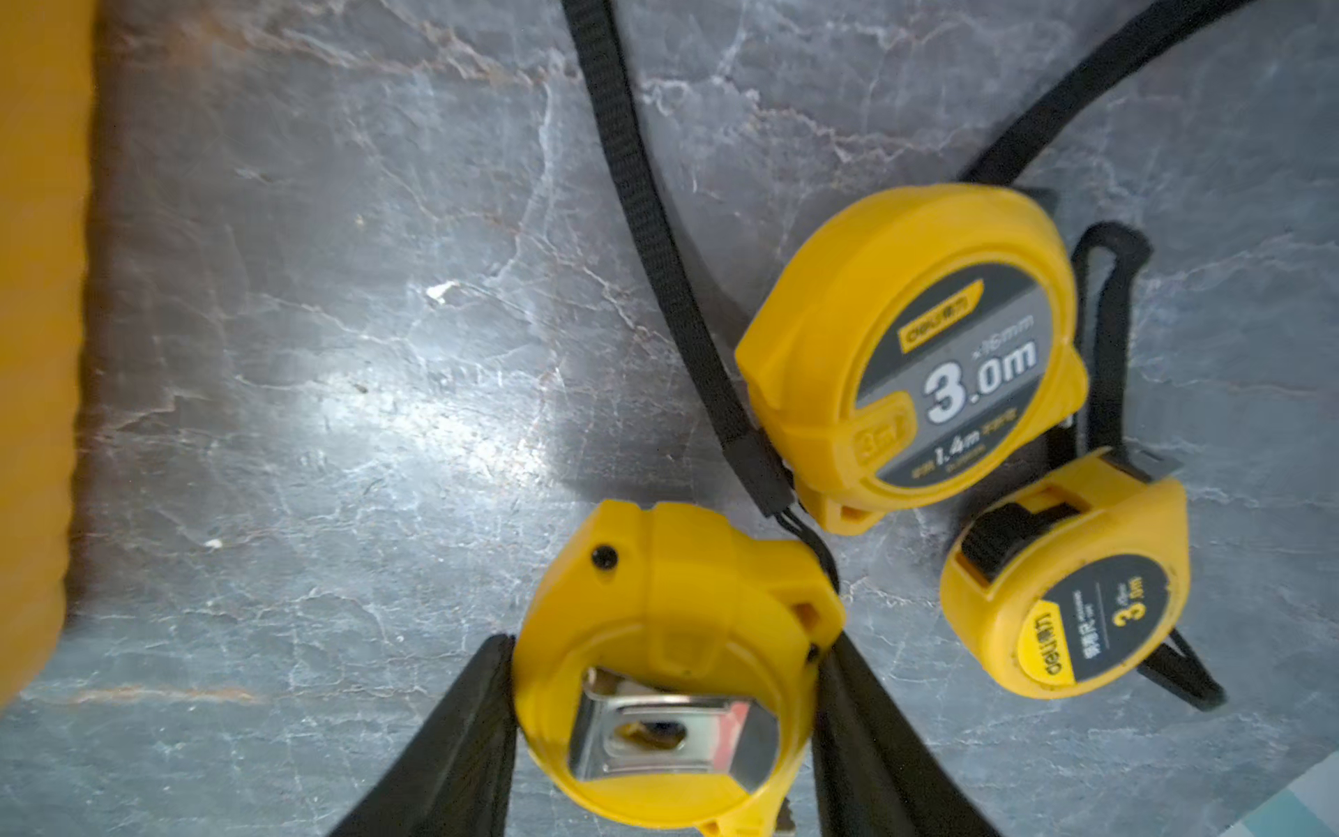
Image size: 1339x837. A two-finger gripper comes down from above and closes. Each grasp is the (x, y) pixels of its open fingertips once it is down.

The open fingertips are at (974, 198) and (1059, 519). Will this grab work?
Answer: No

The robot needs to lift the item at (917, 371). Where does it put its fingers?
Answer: [[671, 245], [831, 541]]

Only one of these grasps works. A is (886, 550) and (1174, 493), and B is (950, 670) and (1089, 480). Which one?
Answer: A

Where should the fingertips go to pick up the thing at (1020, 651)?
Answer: [[918, 640], [1179, 416]]

